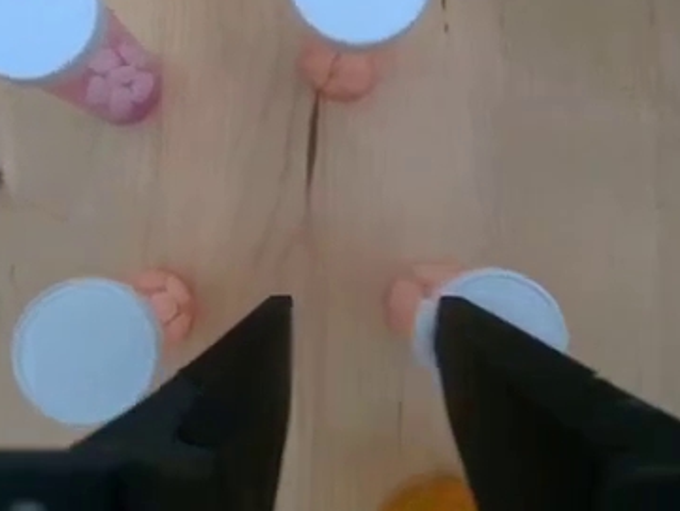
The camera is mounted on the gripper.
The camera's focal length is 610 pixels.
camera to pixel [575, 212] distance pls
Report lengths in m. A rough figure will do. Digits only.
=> 0.17
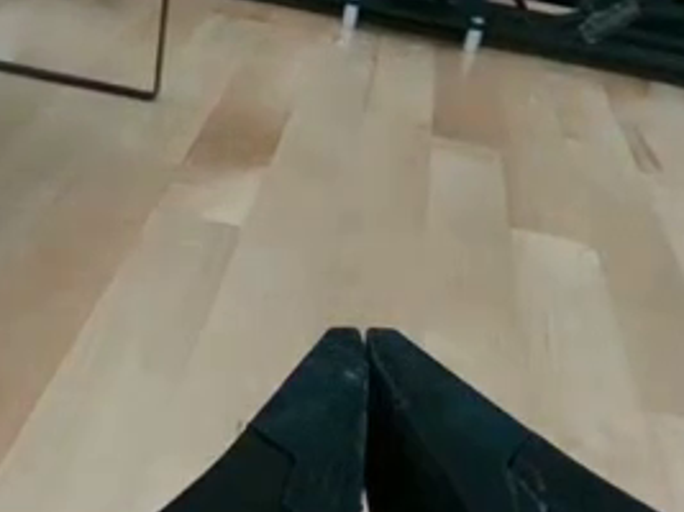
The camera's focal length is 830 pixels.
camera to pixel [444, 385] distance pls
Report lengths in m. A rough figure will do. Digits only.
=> 0.09
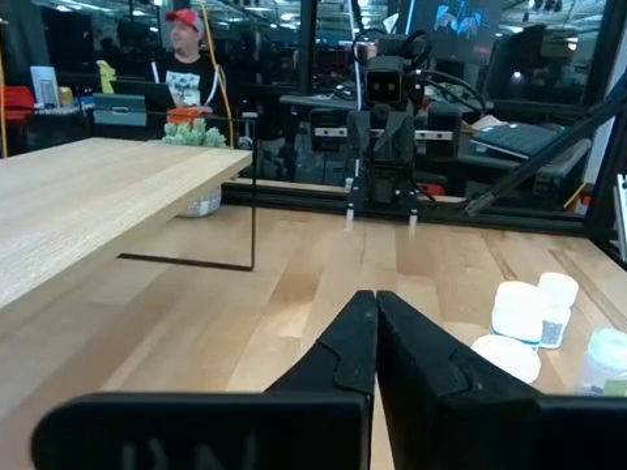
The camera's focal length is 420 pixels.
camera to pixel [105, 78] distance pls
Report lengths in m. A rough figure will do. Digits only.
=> 2.08
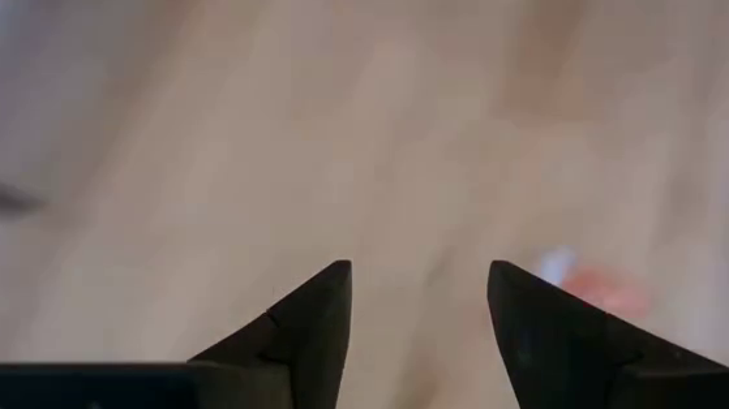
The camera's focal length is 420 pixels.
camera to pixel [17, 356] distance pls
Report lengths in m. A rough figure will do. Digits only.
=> 0.28
